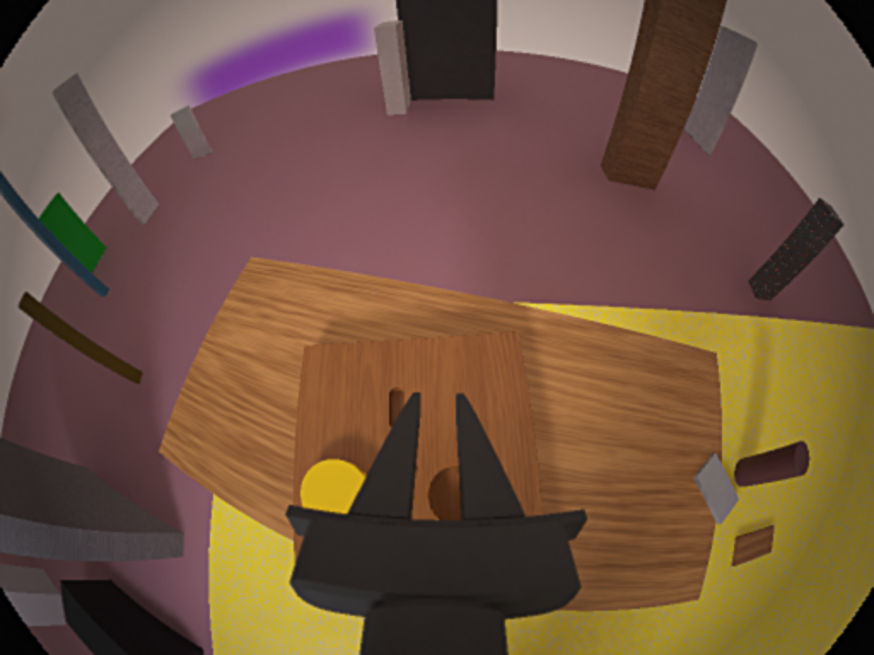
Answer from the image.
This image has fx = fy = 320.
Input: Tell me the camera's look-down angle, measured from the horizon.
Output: Roughly 62°
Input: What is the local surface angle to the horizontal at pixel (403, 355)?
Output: Roughly 0°
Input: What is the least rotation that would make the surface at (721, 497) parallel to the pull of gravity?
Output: Roughly 89°
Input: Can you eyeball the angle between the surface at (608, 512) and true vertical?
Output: Roughly 90°
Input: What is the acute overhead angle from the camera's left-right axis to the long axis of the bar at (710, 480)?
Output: Roughly 62°
